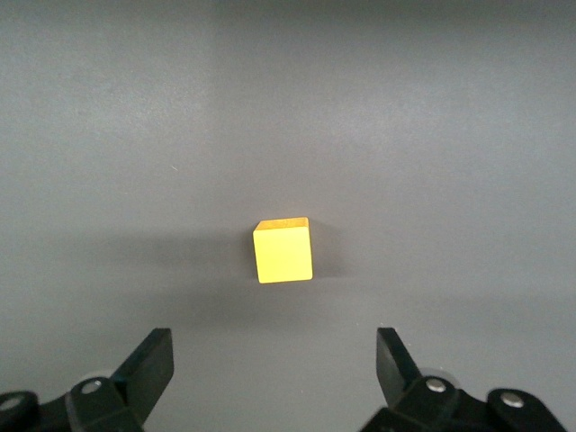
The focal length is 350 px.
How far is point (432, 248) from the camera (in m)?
0.359
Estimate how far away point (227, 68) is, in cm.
33.6
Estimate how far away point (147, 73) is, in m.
0.339
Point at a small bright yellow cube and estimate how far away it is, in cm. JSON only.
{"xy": [283, 249], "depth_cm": 30.9}
